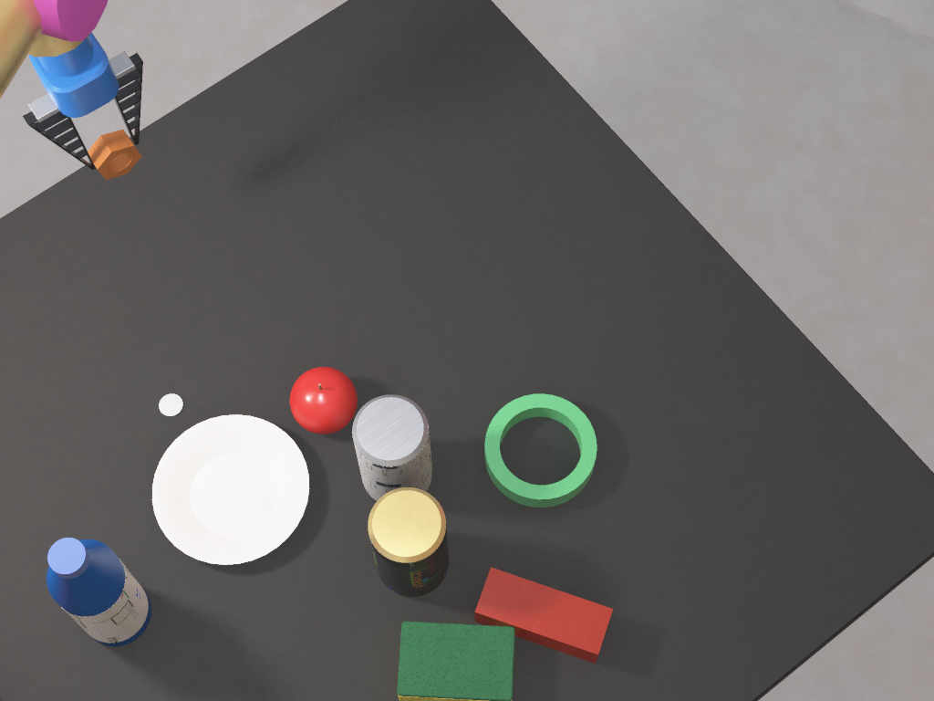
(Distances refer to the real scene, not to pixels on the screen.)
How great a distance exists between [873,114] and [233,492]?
1510 millimetres

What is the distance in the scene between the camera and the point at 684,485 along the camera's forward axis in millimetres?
1444

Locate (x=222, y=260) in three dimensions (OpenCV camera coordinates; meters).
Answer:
(-0.243, -0.089, 1.541)

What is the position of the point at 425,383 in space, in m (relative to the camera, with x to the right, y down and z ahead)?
(-0.040, 0.032, 1.487)

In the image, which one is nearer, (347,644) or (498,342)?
(347,644)

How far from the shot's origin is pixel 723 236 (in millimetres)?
2464

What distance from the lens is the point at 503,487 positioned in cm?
142.5

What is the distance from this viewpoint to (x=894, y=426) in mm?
2335

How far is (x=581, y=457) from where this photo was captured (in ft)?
4.692

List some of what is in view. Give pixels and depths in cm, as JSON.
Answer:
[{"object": "can", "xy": [392, 445], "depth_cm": 133.2}, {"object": "block", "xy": [544, 614], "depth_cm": 136.0}]

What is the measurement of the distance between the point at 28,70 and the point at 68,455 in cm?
132.0

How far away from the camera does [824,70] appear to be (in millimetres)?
2585

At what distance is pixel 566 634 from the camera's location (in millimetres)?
1353

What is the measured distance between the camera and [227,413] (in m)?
1.477

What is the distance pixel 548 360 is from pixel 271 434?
0.274m

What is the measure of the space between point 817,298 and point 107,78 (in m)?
1.445

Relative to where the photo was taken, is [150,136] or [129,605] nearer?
[129,605]

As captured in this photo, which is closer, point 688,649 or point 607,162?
point 688,649
